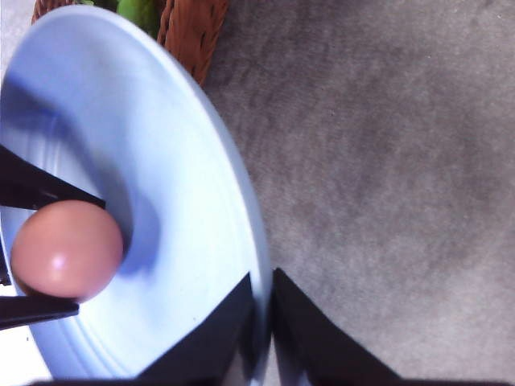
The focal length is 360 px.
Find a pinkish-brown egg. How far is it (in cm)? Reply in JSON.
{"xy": [67, 251], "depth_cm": 15.5}
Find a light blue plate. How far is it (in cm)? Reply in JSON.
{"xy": [100, 108], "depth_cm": 16.8}
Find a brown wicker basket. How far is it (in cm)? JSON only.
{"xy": [190, 26], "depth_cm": 22.2}
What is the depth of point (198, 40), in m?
0.242
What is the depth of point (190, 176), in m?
0.142
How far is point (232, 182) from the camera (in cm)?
9.6
